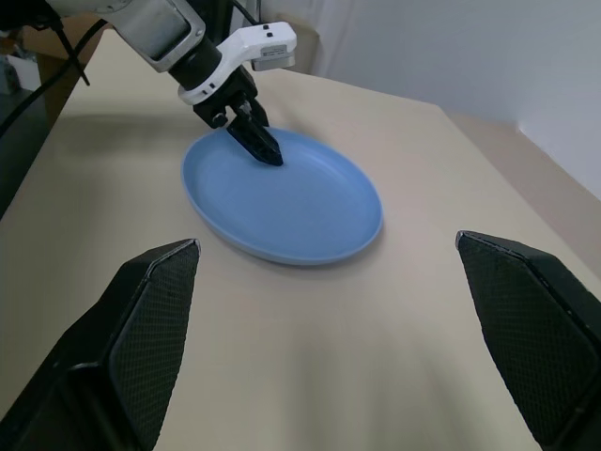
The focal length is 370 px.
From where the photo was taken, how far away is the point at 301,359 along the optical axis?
9.56 inches

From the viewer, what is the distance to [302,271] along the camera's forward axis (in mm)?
300

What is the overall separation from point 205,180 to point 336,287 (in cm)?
15.6

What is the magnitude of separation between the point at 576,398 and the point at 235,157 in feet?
1.17

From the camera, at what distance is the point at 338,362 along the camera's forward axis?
0.815 ft

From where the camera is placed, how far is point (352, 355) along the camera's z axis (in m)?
0.26

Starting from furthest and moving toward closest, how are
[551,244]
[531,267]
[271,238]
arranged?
[551,244] > [271,238] > [531,267]

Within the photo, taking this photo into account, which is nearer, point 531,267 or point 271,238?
point 531,267

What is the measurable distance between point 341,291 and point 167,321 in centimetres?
22.9

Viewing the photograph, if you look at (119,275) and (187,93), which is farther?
(187,93)

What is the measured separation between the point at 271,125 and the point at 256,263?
0.779 ft

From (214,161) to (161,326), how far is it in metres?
0.31

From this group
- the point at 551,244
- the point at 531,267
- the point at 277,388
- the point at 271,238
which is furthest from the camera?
the point at 551,244

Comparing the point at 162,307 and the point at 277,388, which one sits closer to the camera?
the point at 162,307

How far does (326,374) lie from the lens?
0.24 metres

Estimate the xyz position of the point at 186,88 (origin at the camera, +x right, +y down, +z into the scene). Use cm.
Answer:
(-10.3, -12.8, 34.6)

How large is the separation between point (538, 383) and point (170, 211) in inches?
11.32

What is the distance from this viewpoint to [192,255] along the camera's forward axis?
95 mm

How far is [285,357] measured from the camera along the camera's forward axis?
0.24 metres

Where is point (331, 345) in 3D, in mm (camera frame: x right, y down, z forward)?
(25, 83, 256)

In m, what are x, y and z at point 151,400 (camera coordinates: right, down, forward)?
(-0.027, 0.033, 0.068)

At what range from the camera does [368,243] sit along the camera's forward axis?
0.32 metres

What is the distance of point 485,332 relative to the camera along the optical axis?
8.9cm
